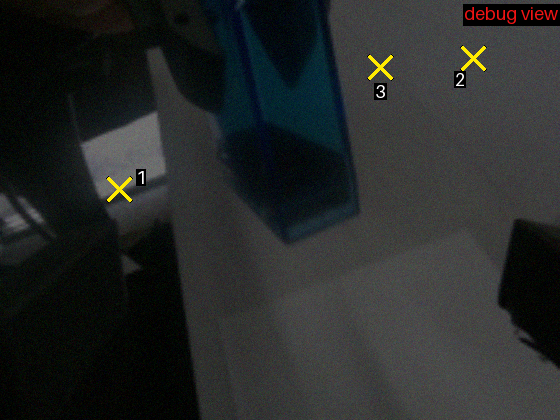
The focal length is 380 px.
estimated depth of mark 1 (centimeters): 127.5
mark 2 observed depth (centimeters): 30.0
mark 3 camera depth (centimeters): 31.9
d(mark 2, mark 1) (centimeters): 119.7
